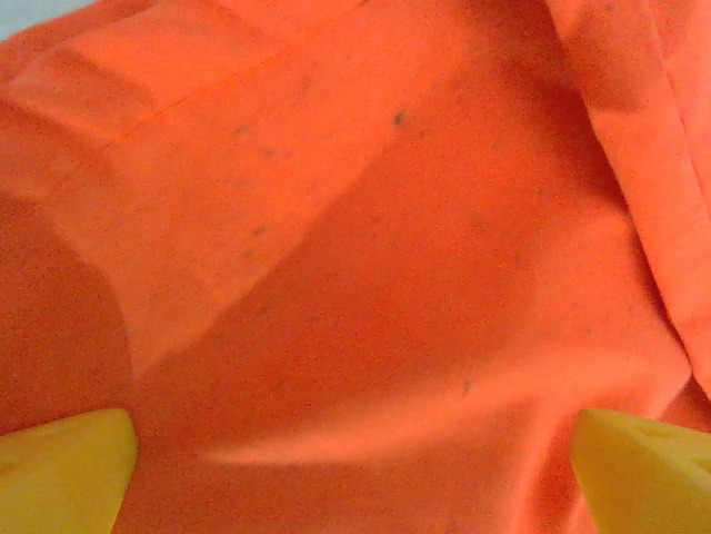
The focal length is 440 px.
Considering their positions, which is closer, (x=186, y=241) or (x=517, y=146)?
(x=186, y=241)

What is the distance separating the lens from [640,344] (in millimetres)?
130

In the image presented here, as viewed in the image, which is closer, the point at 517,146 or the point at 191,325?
the point at 191,325

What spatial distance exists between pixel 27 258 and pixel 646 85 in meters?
0.153

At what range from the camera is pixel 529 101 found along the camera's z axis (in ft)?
0.415

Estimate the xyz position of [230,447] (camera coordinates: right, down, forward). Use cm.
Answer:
(-2.6, 3.9, 9.5)

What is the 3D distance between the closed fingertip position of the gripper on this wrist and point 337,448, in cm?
1.2

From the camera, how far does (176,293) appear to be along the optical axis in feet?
0.311

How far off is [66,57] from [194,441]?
0.269ft

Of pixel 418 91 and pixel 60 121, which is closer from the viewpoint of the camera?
pixel 60 121

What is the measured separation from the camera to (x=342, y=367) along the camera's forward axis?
102 mm

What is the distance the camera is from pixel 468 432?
11.1 centimetres

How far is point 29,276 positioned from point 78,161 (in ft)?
0.084

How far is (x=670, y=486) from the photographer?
0.219ft

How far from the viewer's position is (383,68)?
11.3 cm

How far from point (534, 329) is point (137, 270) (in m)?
0.098

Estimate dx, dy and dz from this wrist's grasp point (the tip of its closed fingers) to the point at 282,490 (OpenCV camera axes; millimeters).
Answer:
(-16, 15, 5)

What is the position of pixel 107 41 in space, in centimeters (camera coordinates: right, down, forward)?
(-4.8, -4.5, 8.6)

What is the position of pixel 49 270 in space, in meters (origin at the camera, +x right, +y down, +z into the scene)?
(-0.062, 0.000, 0.089)

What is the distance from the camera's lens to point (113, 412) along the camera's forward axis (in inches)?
3.45

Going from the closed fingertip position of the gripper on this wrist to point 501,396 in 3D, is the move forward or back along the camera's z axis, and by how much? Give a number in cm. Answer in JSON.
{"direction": "forward", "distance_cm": 1.9}

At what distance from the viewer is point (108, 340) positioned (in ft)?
0.299

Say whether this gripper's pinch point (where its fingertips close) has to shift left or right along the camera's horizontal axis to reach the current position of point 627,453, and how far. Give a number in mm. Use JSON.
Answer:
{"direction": "right", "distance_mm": 48}

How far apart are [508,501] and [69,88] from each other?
0.139m

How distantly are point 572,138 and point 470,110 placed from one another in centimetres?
3.5
